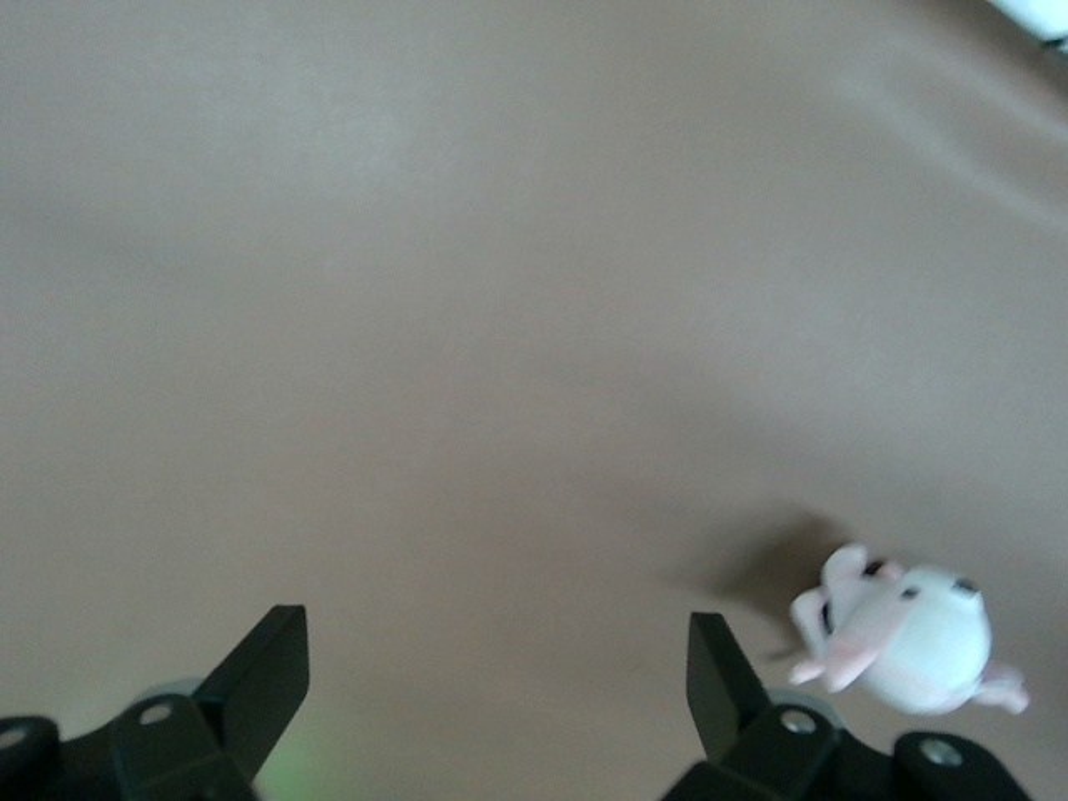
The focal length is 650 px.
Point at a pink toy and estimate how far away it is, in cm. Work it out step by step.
Position in the image: (898, 629)
Edges: (896, 706), (931, 568)
Apparent size = sqrt((931 - 896)^2 + (706 - 568)^2) = 142 px
Actual size: about 11.9 cm
Depth = focal length * actual size / apparent size = 650 * 11.9 / 142 = 54.5 cm
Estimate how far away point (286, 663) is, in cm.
13.9
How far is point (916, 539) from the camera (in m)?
0.602
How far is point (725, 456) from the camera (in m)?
0.581
